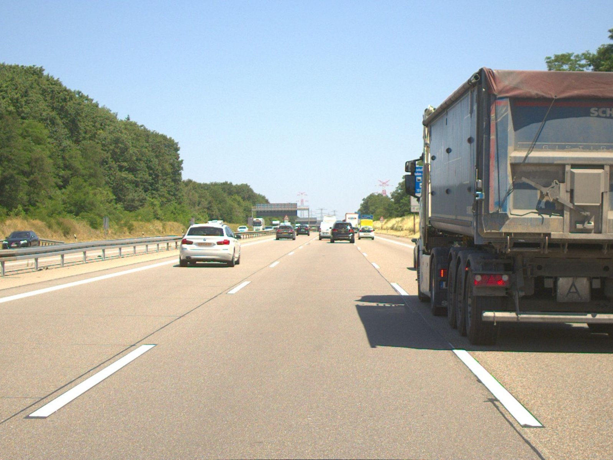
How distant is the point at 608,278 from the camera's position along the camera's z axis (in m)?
14.9

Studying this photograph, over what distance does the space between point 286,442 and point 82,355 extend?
238 inches

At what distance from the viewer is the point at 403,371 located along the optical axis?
44.1ft

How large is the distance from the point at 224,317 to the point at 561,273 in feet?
24.3

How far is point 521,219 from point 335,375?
2840 mm

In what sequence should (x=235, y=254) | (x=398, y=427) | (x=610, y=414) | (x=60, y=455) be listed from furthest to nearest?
(x=235, y=254)
(x=610, y=414)
(x=398, y=427)
(x=60, y=455)

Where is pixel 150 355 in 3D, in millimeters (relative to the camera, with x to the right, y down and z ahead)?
(-1761, 1407, 14862)

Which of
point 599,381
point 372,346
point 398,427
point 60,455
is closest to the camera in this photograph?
point 60,455

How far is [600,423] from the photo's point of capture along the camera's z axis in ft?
33.1

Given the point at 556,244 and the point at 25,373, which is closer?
the point at 25,373

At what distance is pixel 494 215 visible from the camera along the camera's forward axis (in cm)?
1457

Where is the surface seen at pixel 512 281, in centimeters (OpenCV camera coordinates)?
(226, 56, 1443)

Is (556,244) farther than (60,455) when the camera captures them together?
Yes

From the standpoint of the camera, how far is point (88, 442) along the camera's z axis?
356 inches

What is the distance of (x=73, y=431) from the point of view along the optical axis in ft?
30.9

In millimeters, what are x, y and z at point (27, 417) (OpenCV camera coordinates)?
(-2122, 1418, 10007)

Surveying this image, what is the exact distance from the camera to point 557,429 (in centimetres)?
970

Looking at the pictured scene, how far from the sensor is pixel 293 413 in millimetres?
10382

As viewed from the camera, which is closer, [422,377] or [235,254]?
[422,377]

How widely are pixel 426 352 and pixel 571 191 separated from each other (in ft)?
8.86

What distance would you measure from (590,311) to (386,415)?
5.73 meters

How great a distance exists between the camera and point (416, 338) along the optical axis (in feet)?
56.7

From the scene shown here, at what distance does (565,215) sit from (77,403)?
5.96 metres
